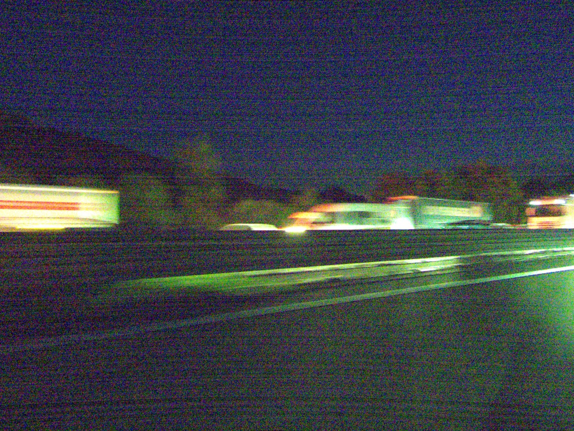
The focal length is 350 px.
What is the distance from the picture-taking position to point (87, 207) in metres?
15.6

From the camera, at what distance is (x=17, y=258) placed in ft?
16.2

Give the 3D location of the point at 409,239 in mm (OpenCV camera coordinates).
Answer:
(3351, 630, 9773)

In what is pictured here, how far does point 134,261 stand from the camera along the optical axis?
577 centimetres

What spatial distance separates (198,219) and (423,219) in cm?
2137

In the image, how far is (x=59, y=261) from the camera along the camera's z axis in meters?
5.21

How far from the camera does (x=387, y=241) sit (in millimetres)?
9331

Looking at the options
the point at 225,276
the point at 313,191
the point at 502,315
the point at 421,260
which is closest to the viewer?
the point at 502,315

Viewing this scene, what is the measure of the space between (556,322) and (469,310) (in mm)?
1128

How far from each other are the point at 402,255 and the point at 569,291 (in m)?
3.47

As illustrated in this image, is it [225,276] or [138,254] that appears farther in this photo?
[225,276]

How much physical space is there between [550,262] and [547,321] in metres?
8.92

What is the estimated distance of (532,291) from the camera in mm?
7524

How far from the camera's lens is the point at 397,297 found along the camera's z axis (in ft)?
21.4

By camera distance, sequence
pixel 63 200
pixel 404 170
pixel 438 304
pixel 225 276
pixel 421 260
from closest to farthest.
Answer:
pixel 438 304, pixel 225 276, pixel 421 260, pixel 63 200, pixel 404 170

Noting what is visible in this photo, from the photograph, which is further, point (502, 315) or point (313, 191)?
point (313, 191)

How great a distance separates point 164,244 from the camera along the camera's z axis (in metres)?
6.09

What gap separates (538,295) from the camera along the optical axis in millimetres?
7171

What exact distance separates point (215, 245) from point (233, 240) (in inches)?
14.1

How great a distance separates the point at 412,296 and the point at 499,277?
3.90m

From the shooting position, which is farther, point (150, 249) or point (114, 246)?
point (150, 249)

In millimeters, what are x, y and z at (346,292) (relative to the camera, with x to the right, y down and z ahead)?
(1170, 1458, 6998)

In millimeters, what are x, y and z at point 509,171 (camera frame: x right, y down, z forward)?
(35605, -6708, 57792)
